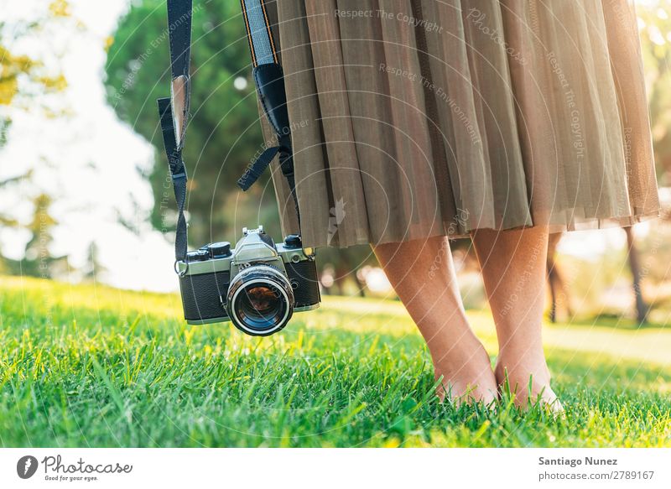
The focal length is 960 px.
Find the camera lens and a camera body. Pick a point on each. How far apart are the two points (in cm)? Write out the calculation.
Camera lens: pixel (260, 300), depth ≈ 92.4 cm
Camera body: pixel (248, 283), depth ≈ 90.1 cm
Offset in the image plane ≈ 2.0 cm
Depth offset = 92.4 - 90.1 = 2.3 cm
Straight-line distance = √(offset in the image plane² + depth offset²) = √(2.0² + 2.3²) = 3.0 cm
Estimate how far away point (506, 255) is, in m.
0.97
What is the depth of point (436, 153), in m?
0.92
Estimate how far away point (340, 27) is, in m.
0.91
